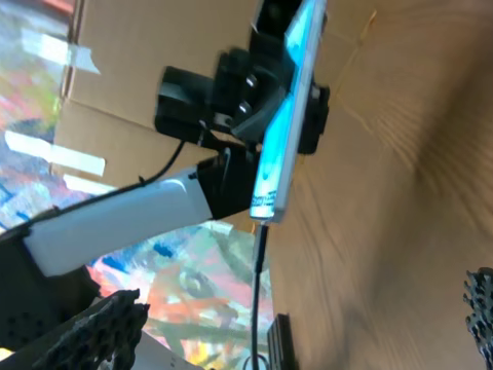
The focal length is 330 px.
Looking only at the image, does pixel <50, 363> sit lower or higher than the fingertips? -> Lower
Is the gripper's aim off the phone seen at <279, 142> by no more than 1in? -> Yep
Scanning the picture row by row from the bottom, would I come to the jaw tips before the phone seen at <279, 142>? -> Yep
